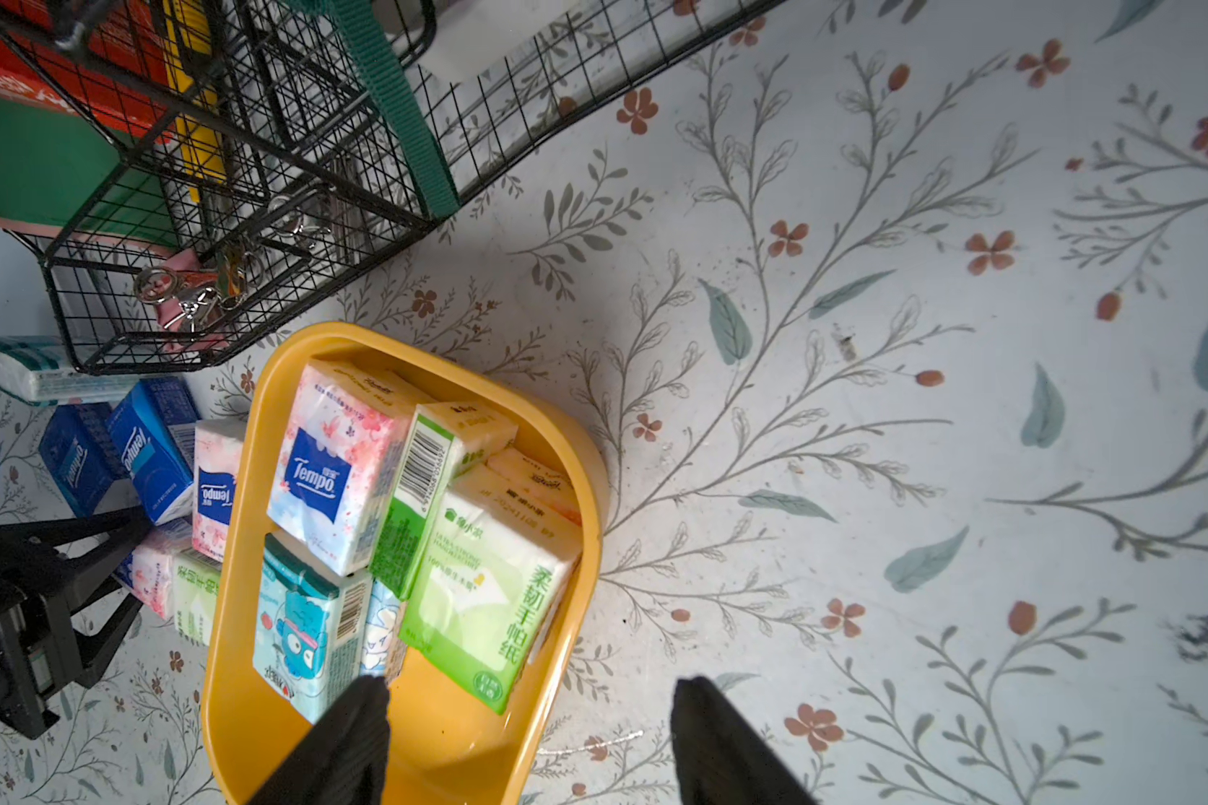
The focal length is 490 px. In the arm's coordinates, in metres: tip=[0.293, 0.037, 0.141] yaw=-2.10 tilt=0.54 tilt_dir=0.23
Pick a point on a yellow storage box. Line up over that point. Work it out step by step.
Yellow storage box: pixel (455, 741)
Going straight down, the gripper lands at: (655, 518)
Gap right in the image: about -0.106 m
Gap up in the image: about -0.130 m
Image right, in the arm's axes = (cos(yaw), sin(yaw)) = (cos(-2.10), sin(-2.10)) = (-0.505, -0.863)
Image up, in the arm's axes = (-sin(yaw), cos(yaw)) = (0.863, -0.505)
Move = gap right * image right + gap up * image up = -0.106 * (-0.505, -0.863) + (-0.130) * (0.863, -0.505) = (-0.059, 0.157) m
Target = tip + move = (0.293, 0.037) + (-0.059, 0.157) = (0.234, 0.194) m
Distance to move = sqrt((-0.059)^2 + 0.157^2) = 0.168 m
Lined up before the move (within 0.02 m)? 0.168 >= 0.02, so no
